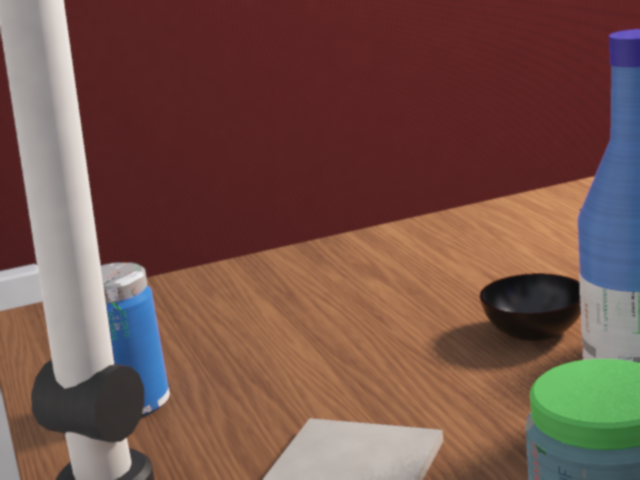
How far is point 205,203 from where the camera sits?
3.72m

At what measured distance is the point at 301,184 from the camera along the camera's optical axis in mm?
3689

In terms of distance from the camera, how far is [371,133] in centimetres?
362.4

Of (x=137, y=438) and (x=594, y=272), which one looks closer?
(x=594, y=272)

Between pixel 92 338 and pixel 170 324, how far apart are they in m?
0.37

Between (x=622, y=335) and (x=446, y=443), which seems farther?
(x=446, y=443)

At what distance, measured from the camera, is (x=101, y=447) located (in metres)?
0.77

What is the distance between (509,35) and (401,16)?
340mm

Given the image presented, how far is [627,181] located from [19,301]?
1.30 meters

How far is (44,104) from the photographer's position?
2.299 feet

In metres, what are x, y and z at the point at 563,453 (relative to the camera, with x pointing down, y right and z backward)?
(0.104, 0.119, -0.553)

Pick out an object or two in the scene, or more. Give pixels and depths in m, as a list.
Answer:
- bowl (532, 300): 1.037 m

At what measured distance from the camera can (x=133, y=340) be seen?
911 mm

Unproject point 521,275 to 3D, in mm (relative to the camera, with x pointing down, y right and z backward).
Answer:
(33, 185, -1038)

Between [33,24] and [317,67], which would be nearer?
[33,24]

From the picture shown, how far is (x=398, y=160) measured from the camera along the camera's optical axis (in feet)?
11.98

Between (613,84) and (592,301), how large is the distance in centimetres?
13.7

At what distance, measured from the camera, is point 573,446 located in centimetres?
55.2
